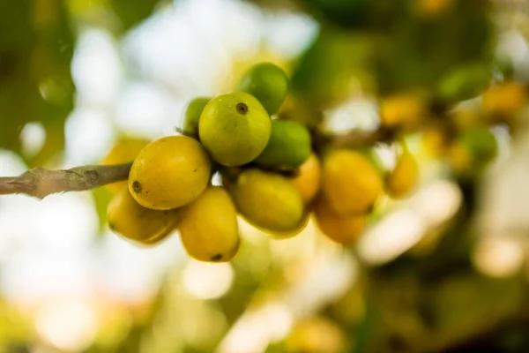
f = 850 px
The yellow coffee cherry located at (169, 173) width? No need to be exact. 12 millimeters
